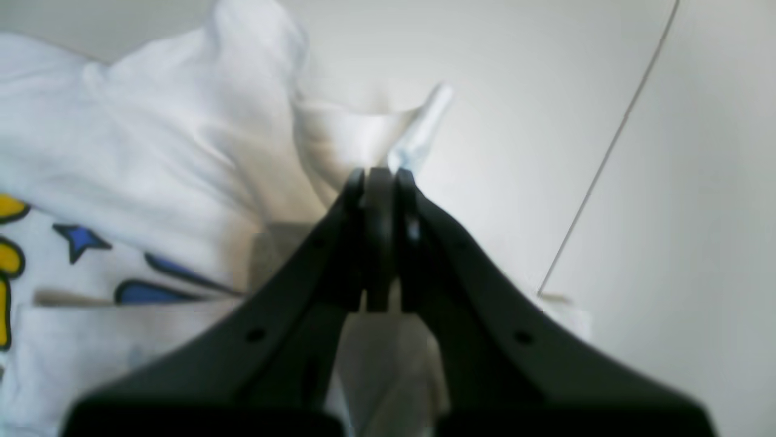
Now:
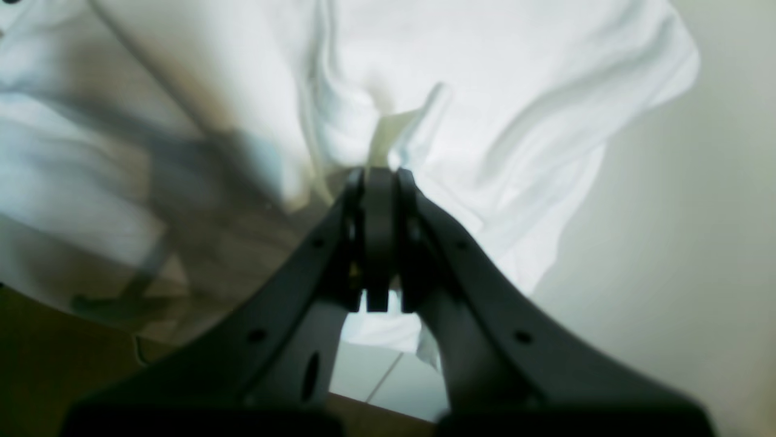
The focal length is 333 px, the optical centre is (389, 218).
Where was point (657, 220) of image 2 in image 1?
out of view
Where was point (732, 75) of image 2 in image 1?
[666, 302]
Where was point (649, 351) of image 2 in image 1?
out of view
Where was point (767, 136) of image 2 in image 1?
[744, 349]
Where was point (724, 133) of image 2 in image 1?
[684, 356]
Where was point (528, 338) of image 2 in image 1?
on the gripper
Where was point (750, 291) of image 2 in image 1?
out of view
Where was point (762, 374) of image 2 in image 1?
out of view
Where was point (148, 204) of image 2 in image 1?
out of view
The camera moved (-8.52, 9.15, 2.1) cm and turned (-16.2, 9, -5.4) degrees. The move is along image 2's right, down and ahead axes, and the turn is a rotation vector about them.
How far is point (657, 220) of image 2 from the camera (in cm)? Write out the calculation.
Match in image 1: out of view, so can't triangulate
Estimated depth ≈ 23.0 cm
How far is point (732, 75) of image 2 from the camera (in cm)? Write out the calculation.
Match in image 1: (666, 302)
Lens distortion: too large to triangulate
Estimated depth ≈ 20.0 cm
